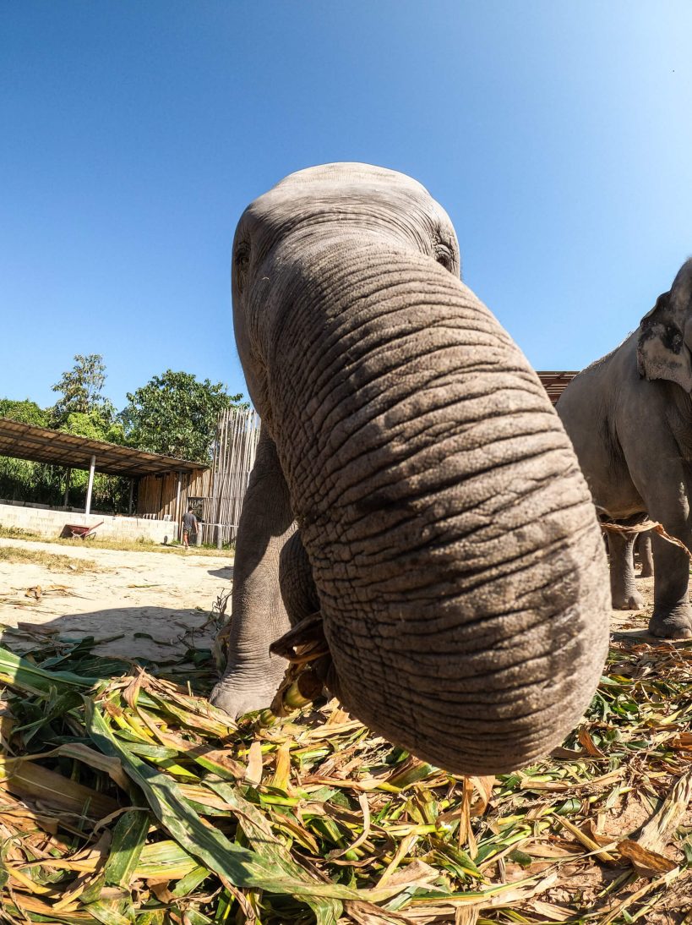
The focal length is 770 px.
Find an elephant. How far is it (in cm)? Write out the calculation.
Pixel: (405, 486)
Edges: (308, 167), (488, 769)
Size in the image = sqrt((488 - 308)**2 + (769 - 167)**2) = 628 px
Physical size ~ 183.9 cm
Depth = focal length * physical size / size in the image = 770 * 183.9 / 628 = 225.5 cm
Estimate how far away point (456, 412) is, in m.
2.155
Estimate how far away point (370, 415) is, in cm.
223.6
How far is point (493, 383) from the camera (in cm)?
220.4
